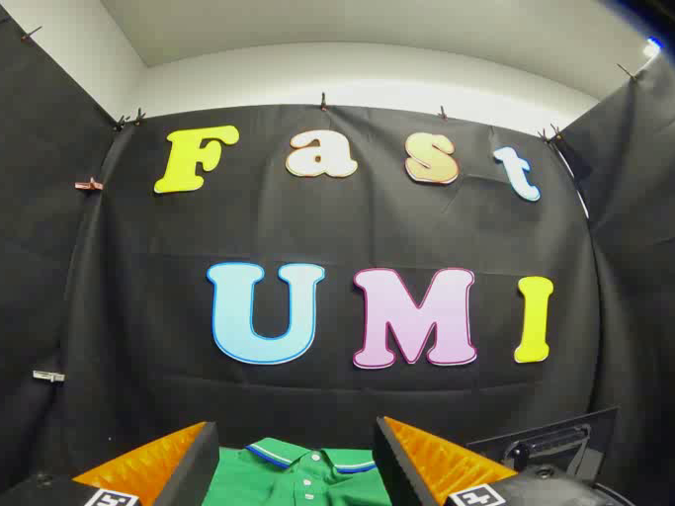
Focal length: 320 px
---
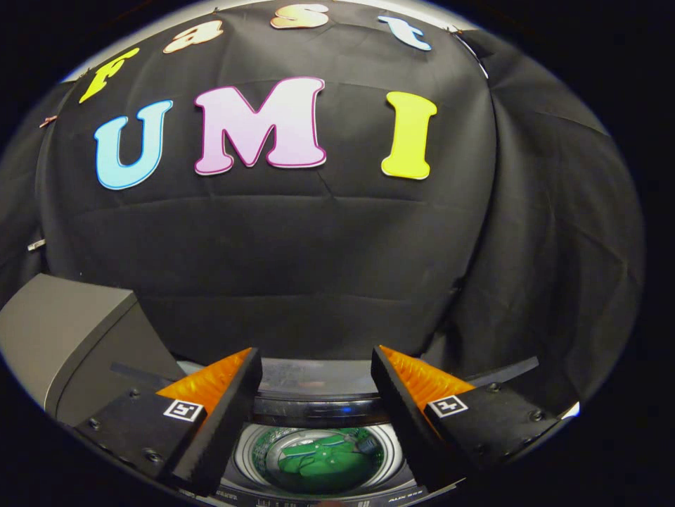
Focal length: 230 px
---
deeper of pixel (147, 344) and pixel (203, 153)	Pixel (203, 153)
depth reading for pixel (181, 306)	27 in
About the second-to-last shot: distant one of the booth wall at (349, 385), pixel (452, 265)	Pixel (452, 265)
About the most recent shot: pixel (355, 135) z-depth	21 in
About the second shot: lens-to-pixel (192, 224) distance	22 in
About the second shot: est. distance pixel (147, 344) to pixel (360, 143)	27 in
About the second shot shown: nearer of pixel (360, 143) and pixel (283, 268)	Pixel (360, 143)
